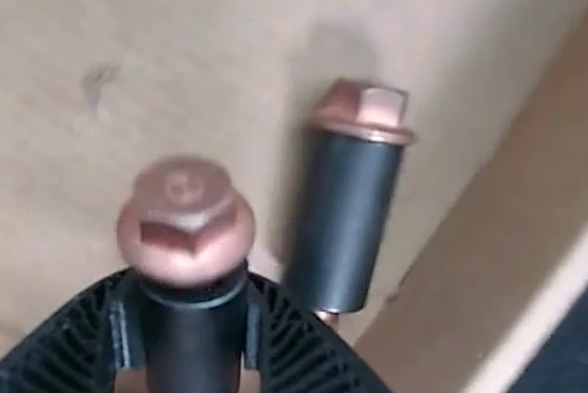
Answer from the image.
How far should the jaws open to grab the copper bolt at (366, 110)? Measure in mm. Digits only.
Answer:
12
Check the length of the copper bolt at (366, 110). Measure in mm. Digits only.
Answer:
18
